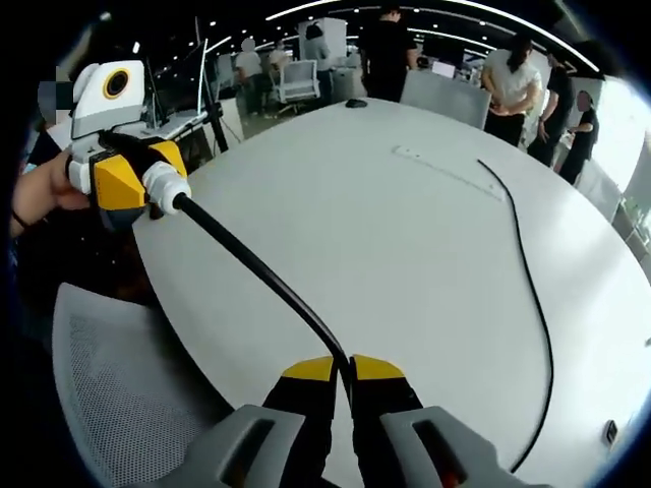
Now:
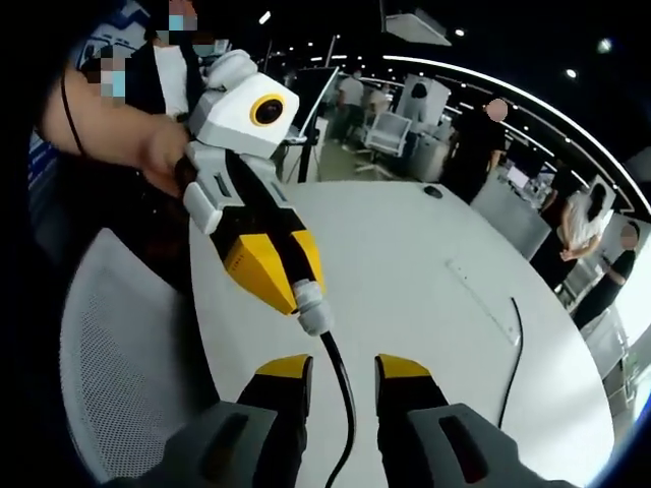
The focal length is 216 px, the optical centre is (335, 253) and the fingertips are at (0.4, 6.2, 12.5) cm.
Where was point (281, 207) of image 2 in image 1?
[142, 138]
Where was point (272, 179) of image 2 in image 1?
[141, 130]
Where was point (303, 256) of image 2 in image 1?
[158, 154]
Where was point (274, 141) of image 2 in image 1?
[133, 104]
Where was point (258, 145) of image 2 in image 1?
[122, 114]
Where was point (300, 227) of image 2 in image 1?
[160, 140]
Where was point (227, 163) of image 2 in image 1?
[100, 140]
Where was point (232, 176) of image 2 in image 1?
[102, 144]
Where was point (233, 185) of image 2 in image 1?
[102, 147]
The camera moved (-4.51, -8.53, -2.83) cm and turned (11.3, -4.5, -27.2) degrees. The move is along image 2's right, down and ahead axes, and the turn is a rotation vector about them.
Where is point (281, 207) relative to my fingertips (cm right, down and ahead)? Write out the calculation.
In image 1: (142, 138)
Lens distortion: too large to triangulate
Depth ≈ 14.5 cm
Right of the camera ≈ -3.8 cm
Down from the camera ≈ -3.2 cm
Offset = (right, down, depth) − fingertips = (-3.8, -3.2, 14.5) − (0.4, 6.2, 12.5) = (-4.2, -9.4, 2.0) cm
Is that point where the fingertips would close? no
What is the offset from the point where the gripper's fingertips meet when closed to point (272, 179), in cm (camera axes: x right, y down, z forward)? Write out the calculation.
In image 1: (141, 130)
Lens distortion: too large to triangulate
Depth ≈ 16.2 cm
Right of the camera ≈ -5.1 cm
Down from the camera ≈ -6.0 cm
Offset = (right, down, depth) − fingertips = (-5.1, -6.0, 16.2) − (0.4, 6.2, 12.5) = (-5.5, -12.2, 3.7) cm
Is that point where the fingertips would close? no
